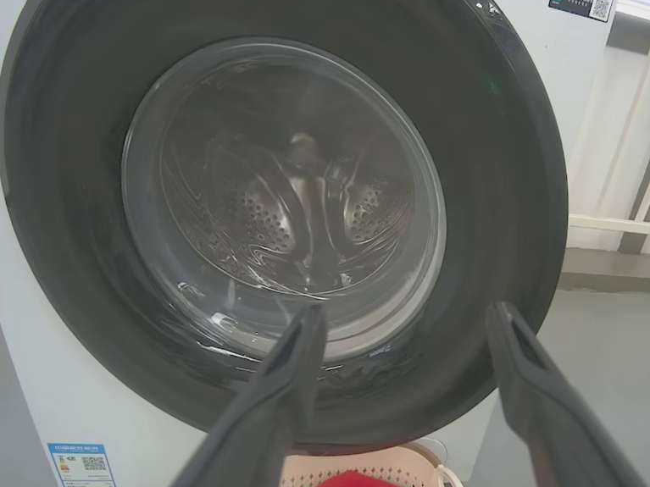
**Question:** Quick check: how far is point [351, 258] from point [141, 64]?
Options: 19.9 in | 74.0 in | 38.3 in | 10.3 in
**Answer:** 10.3 in

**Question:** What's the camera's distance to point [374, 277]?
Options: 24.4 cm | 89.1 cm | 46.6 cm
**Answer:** 46.6 cm

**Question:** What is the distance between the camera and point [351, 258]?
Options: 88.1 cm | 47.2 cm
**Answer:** 47.2 cm

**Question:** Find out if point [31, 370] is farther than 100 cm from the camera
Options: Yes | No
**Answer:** No

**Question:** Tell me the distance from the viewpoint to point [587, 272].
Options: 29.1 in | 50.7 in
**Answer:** 50.7 in

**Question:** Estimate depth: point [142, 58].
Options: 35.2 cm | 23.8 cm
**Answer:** 35.2 cm

